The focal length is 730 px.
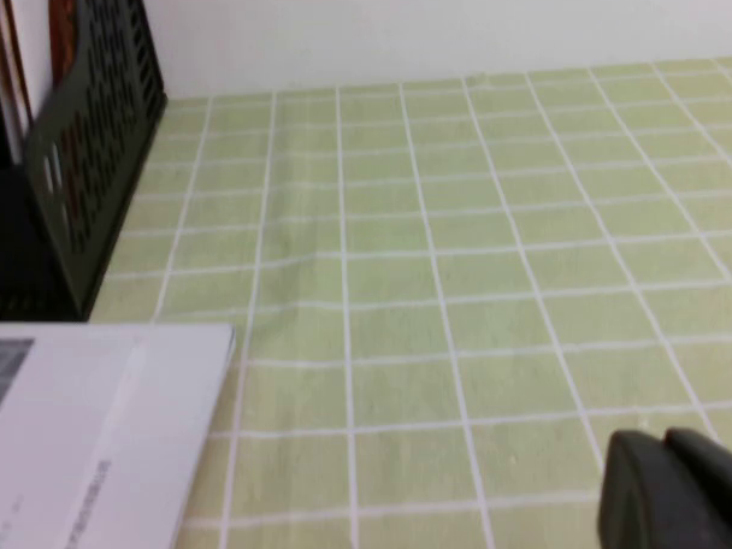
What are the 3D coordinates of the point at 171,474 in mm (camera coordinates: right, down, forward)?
(-72, 75, 271)

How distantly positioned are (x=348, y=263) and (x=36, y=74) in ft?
0.583

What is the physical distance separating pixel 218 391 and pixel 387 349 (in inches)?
3.42

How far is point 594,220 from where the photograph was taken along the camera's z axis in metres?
0.429

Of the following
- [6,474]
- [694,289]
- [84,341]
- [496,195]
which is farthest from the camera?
[496,195]

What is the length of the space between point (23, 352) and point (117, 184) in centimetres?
14.3

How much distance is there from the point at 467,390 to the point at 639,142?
258 mm

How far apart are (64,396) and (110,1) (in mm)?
257

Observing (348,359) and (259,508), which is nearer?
(259,508)

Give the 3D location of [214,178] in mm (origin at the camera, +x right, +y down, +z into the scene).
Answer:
(-98, -63, 474)

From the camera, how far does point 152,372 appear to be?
0.306 m

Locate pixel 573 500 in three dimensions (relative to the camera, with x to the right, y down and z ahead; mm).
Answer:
(81, 88, 285)

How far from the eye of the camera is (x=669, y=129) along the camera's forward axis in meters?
0.508

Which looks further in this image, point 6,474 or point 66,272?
point 66,272

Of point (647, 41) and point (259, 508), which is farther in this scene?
point (647, 41)

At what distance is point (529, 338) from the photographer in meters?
0.354

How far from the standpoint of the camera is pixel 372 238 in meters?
0.420

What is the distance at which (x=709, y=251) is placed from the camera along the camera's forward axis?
0.403 meters

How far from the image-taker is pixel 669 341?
351 mm

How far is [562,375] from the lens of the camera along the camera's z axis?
1.099ft

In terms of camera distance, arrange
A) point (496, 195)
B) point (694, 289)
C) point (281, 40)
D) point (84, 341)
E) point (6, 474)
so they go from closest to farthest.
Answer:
1. point (6, 474)
2. point (84, 341)
3. point (694, 289)
4. point (496, 195)
5. point (281, 40)

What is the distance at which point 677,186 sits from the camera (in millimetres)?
453

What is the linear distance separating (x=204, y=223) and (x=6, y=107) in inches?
5.59
